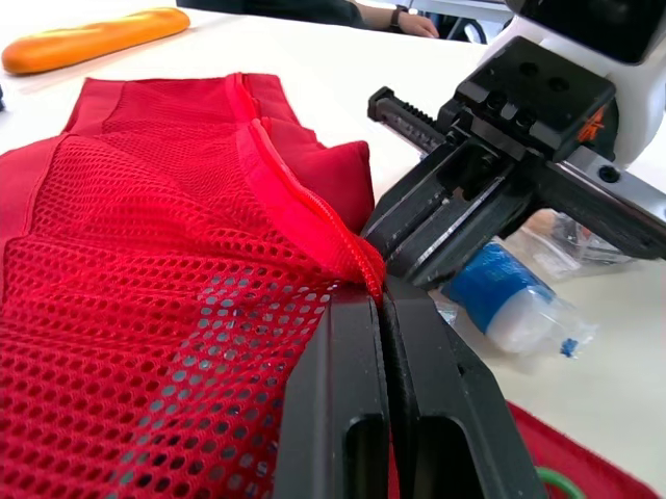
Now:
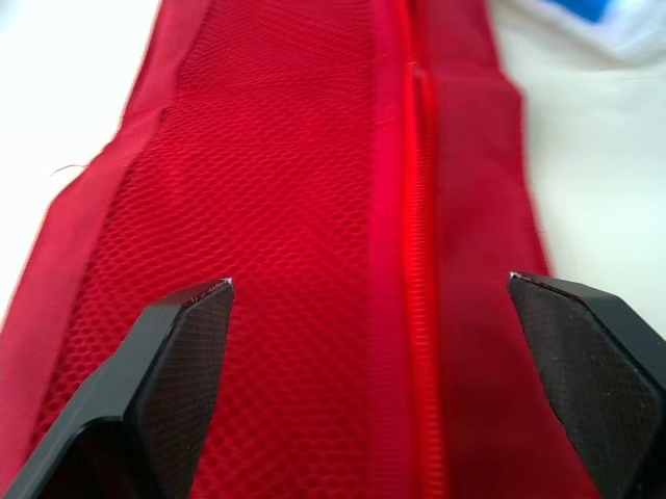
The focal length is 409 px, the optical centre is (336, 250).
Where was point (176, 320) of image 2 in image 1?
on the gripper
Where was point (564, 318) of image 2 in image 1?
on the gripper
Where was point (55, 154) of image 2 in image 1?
out of view
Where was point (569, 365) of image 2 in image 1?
on the gripper
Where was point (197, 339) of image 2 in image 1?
on the gripper
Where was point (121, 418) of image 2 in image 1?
on the gripper
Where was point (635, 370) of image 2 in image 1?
on the gripper
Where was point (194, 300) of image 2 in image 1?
on the gripper
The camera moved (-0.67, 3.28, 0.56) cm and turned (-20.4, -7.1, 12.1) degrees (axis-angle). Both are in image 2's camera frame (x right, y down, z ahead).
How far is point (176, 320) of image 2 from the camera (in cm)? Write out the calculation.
Match in image 1: it moves with the camera, so can't triangulate
Estimated depth ≈ 7.0 cm
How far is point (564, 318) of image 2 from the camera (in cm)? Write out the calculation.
Match in image 1: it moves with the camera, so can't triangulate
Estimated depth ≈ 7.7 cm
